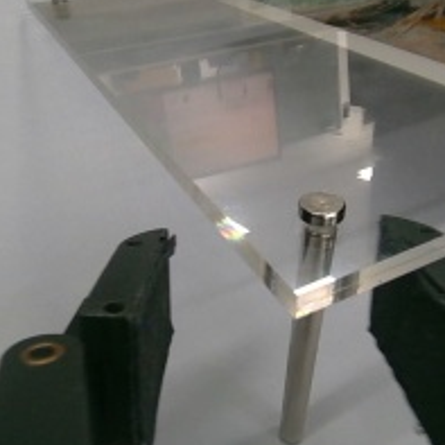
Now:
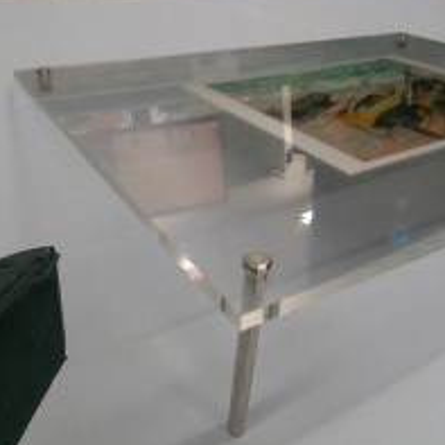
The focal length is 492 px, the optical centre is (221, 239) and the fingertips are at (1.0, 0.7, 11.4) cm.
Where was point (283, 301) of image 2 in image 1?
[362, 272]
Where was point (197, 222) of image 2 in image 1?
[244, 182]
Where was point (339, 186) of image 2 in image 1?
[426, 115]
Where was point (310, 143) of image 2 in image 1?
[388, 52]
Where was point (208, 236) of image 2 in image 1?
[257, 196]
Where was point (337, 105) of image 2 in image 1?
[420, 10]
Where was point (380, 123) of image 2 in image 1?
out of view
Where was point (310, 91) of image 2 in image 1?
out of view
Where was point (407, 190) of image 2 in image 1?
out of view
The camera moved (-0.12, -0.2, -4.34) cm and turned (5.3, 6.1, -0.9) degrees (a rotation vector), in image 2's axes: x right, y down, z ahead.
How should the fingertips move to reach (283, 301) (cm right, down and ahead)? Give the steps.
In image 1: (362, 272)
Lens distortion: small
With the camera's turn undone = (362, 272) rotated by (-5.3, -6.1, 0.9) degrees = (307, 319)
Shift in x = 307 - 283 = 24 px
Pixels from centre = 307 - 221 = 86 px
Depth = (focal length * move right - pixels from centre * move ahead) / shift = (492 * (-0.12) - 86 * (-4.34)) / 24 = (-59.04 - (-373.24)) / 24 = 314.2 / 24 = 13.1 cm
Right of the camera = (x - centre x) * depth / focal length = (283 - 221) * 13.1 / 492 = 1.7 cm
Down from the camera = (y - centre y) * depth / focal length = (301 - 239) * 13.1 / 492 = 1.7 cm
Offset = (right, down, depth) - fingertips = (1.7, 1.7, 13.1) - (1.0, 0.7, 11.4) = (0.7, 1.0, 1.7) cm
Would closing now pinch that exact spot? maybe
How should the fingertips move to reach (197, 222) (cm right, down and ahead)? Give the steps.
In image 1: (244, 182)
Lens distortion: small
With the camera's turn undone = (244, 182) rotated by (-5.3, -6.1, 0.9) degrees = (192, 228)
Shift in y = 228 - 222 = 6 px, too small to triangulate
Depth by eye ≈ 15.4 cm
Right of the camera = (x - centre x) * depth / focal length = (197 - 221) * 15.4 / 492 = -0.8 cm
Down from the camera = (y - centre y) * depth / focal length = (222 - 239) * 15.4 / 492 = -0.5 cm
Offset = (right, down, depth) - fingertips = (-0.8, -0.5, 15.4) - (1.0, 0.7, 11.4) = (-1.8, -1.2, 4.0) cm
Would closing now pinch that exact spot? no
